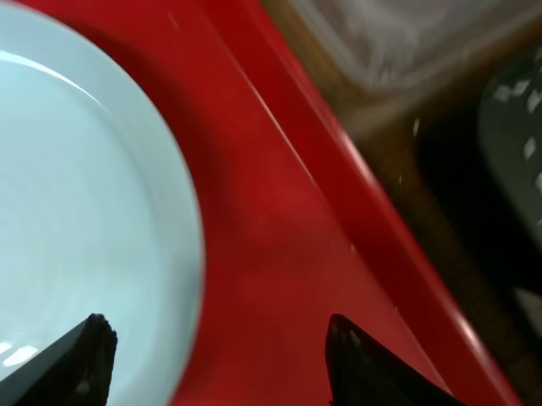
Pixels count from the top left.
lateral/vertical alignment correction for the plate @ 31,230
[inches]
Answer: 3 inches to the left; 0 inches up
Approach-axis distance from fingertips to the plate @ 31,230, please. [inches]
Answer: 2 inches
